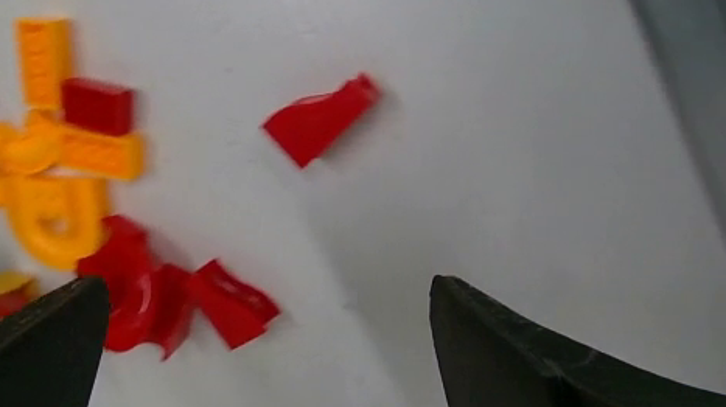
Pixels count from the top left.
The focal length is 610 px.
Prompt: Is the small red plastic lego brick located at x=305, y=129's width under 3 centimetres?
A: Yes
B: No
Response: A: Yes

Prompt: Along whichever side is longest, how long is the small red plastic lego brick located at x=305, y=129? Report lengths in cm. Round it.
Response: 3 centimetres

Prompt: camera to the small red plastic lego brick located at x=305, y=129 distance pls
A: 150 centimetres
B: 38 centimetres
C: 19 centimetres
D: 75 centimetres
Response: C: 19 centimetres

